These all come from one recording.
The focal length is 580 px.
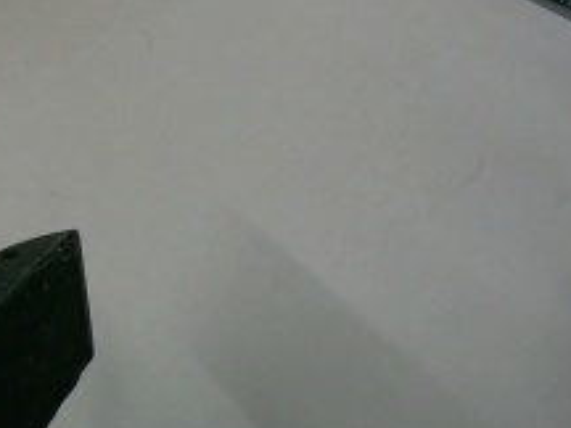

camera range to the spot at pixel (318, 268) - 124 millimeters
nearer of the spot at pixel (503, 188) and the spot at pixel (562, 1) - The spot at pixel (503, 188)
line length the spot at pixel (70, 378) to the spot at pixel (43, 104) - 113 millimeters
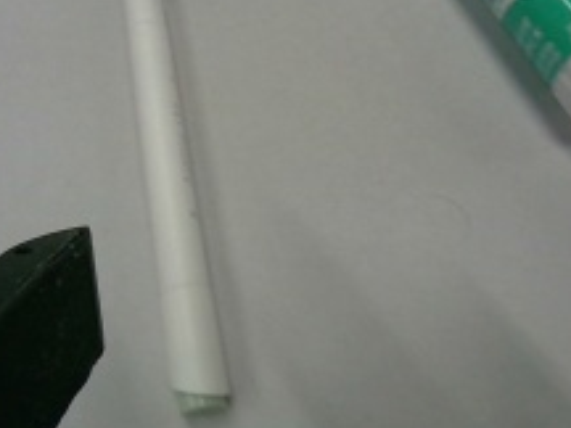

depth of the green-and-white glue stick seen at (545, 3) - 148 millimeters
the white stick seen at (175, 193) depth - 149 millimeters
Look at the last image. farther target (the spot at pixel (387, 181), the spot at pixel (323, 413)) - The spot at pixel (387, 181)
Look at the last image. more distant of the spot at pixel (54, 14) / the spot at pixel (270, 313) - The spot at pixel (54, 14)
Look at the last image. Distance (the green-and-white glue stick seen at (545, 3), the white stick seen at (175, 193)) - 109 millimeters
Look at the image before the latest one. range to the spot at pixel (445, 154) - 131 millimeters
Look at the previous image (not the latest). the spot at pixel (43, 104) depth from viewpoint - 172 millimeters
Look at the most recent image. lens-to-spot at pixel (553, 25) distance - 145 millimeters
